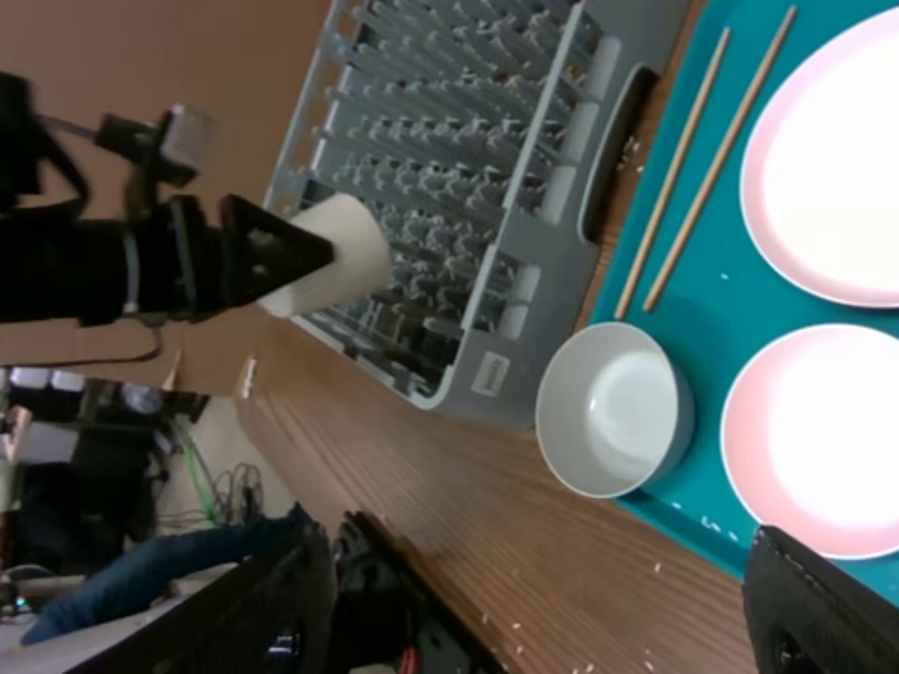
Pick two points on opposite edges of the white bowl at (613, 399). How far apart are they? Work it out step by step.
Physical span ≈ 11.3 cm
Edge pixels: (545, 458), (672, 365)
Span in the image = √((672 - 545)² + (458 - 365)²) = 157 px
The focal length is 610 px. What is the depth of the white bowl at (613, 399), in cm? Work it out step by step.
Depth = focal length × physical span / span in the image = 610 × 11.3 / 157 = 43.9 cm
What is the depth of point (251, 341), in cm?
94.3
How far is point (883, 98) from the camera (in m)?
0.370
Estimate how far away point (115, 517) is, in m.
3.080
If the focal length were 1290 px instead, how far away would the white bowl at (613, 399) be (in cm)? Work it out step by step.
Depth = focal length × physical span / span in the image = 1290 × 11.3 / 157 = 92.8 cm
